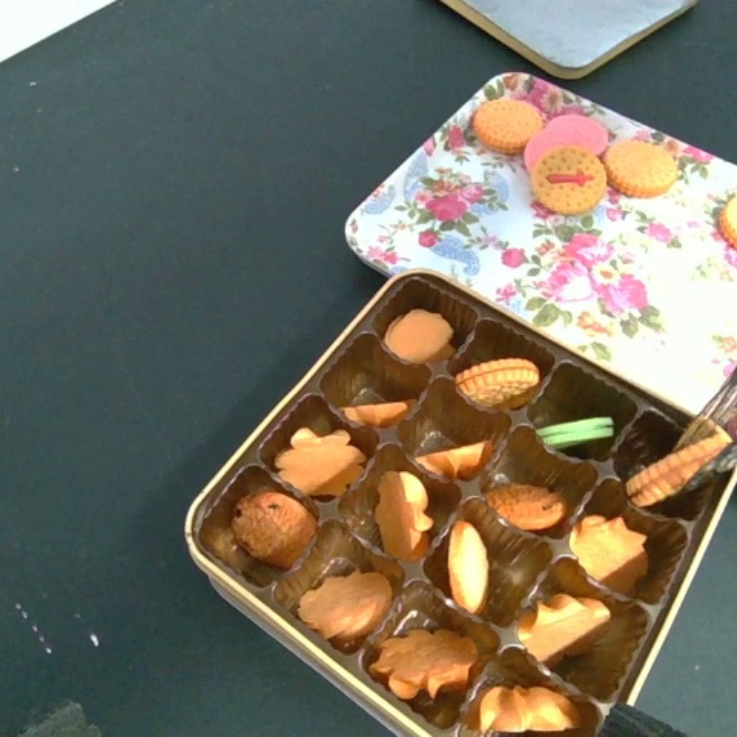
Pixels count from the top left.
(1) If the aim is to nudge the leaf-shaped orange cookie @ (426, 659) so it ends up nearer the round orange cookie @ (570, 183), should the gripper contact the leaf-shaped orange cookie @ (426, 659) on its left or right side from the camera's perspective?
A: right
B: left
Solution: B: left
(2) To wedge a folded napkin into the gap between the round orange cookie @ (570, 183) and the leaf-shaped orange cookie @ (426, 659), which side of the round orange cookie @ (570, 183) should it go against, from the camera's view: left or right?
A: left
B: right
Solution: A: left
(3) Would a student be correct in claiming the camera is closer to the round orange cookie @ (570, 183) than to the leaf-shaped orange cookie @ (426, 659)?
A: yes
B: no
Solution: B: no
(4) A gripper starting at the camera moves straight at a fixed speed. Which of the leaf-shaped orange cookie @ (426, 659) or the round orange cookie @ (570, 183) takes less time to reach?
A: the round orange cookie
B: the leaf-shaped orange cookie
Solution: B: the leaf-shaped orange cookie
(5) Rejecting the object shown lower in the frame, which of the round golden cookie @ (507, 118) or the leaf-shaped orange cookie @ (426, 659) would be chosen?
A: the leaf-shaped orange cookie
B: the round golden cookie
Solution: B: the round golden cookie
